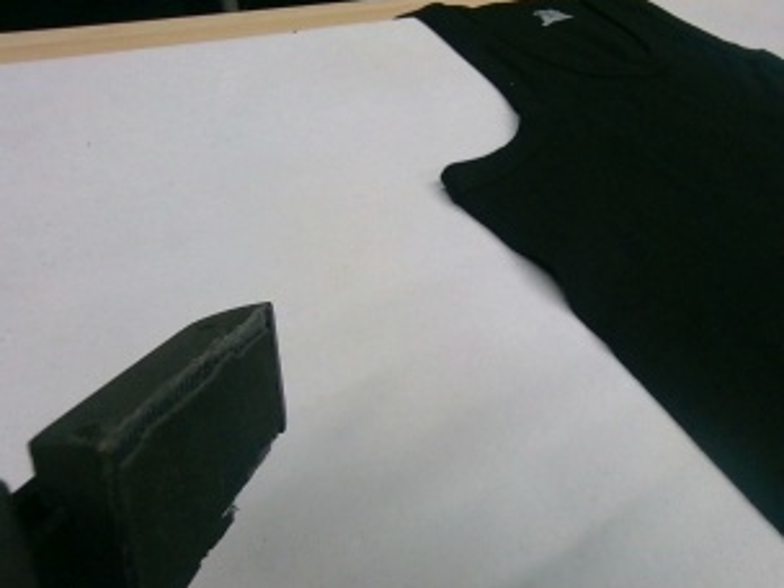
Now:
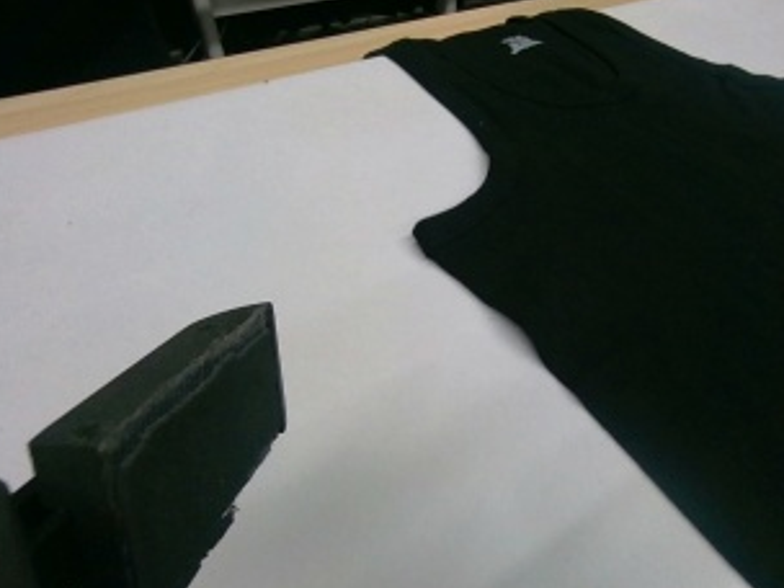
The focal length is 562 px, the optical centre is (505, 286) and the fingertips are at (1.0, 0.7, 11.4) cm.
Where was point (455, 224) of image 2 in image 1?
[483, 172]
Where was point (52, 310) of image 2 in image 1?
[67, 224]
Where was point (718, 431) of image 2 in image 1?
[753, 388]
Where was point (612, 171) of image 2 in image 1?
[643, 137]
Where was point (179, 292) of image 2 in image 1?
[199, 216]
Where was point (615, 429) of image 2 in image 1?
[648, 381]
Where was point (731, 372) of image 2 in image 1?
[763, 332]
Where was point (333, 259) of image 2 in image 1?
[358, 197]
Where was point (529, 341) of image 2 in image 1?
[559, 288]
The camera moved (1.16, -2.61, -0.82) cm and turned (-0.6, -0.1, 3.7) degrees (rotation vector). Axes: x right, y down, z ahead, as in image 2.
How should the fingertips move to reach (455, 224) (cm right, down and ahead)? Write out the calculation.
Match in image 1: (483, 172)
Lens distortion: small
With the camera's turn undone = (483, 172) rotated by (0.6, 0.1, -3.7) degrees = (476, 168)
Parallax in y = 168 - 224 = -56 px
Pixels from centre = 168 - 286 = -118 px
Depth = (focal length * move down - pixels from centre * move ahead) / parallax = (562 * (-2.61) - (-118) * (-0.82)) / (-56) = (-1466.82 - 96.76) / (-56) = -1563.58 / (-56) = 27.9 cm
Right of the camera = (x - centre x) * depth / focal length = (455 - 505) * 27.9 / 562 = -2.5 cm
Down from the camera = (y - centre y) * depth / focal length = (224 - 286) * 27.9 / 562 = -3.1 cm
Offset = (right, down, depth) - fingertips = (-2.5, -3.1, 27.9) - (1.0, 0.7, 11.4) = (-3.5, -3.8, 16.5) cm
If I closed now, would that point be between the fingertips? no
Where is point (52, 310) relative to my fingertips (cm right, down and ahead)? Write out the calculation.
Match in image 1: (67, 224)
Lens distortion: small
With the camera's turn undone = (67, 224) rotated by (0.6, 0.1, -3.7) degrees = (65, 246)
Parallax in y = 246 - 310 = -64 px
Pixels from centre = 246 - 286 = -40 px
Depth = (focal length * move down - pixels from centre * move ahead) / parallax = (562 * (-2.61) - (-40) * (-0.82)) / (-64) = (-1466.82 - 32.8) / (-64) = -1499.62 / (-64) = 23.4 cm
Right of the camera ~ -19.1 cm
Down from the camera ~ 1.0 cm
Offset = (right, down, depth) - fingertips = (-19.1, 1.0, 23.4) - (1.0, 0.7, 11.4) = (-20.1, 0.3, 12.0) cm
If I closed now, would that point be between the fingertips? no
